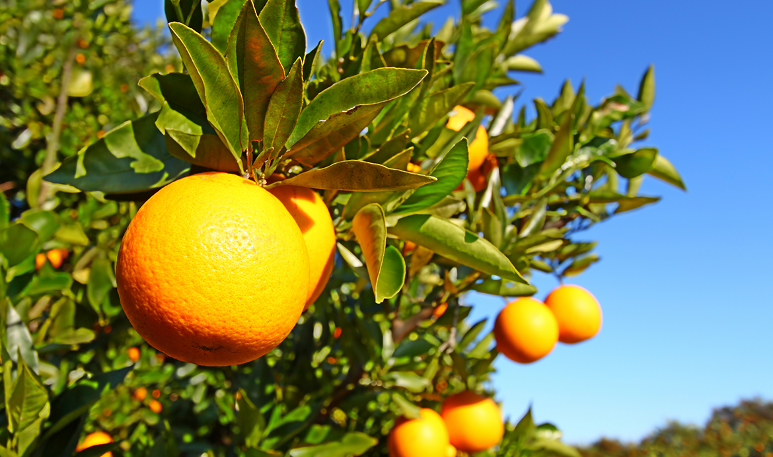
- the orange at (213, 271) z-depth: 24.5cm.
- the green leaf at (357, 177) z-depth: 25.9cm.
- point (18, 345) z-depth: 38.6cm.
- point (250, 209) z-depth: 25.4cm.
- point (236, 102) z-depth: 26.5cm.
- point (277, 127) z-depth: 26.7cm.
